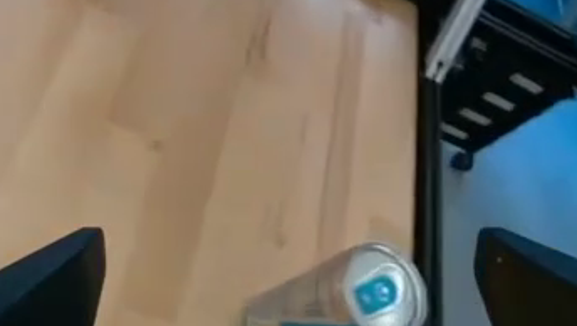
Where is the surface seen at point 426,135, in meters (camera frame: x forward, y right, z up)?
(0.556, 0.136, 0.028)

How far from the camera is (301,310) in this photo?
30.3cm

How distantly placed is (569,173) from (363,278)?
2.018m

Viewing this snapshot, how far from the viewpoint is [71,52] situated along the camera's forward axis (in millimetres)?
412

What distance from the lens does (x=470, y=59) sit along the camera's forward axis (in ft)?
2.314

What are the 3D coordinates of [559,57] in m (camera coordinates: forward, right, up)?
(0.702, 0.333, 0.130)

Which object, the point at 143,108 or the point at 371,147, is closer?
the point at 143,108

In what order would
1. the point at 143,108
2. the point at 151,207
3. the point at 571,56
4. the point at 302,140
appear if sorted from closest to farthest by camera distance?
the point at 151,207, the point at 143,108, the point at 302,140, the point at 571,56

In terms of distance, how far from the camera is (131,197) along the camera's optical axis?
1.263 ft

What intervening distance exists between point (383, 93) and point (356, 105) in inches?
1.65

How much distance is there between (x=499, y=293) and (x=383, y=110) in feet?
1.499

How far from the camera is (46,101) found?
1.263 ft

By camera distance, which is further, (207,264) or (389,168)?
(389,168)

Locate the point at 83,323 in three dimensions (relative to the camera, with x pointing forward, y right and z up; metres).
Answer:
(0.093, -0.036, -0.028)

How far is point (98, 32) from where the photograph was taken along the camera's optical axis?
16.96 inches

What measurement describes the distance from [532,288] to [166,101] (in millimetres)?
376

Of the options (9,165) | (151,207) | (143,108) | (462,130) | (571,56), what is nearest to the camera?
(9,165)

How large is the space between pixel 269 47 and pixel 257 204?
0.532 feet

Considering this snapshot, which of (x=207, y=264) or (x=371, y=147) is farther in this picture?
(x=371, y=147)

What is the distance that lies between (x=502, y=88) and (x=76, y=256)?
28.50 inches

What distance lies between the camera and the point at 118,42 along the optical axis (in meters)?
0.436

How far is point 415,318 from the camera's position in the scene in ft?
0.939

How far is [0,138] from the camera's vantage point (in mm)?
357
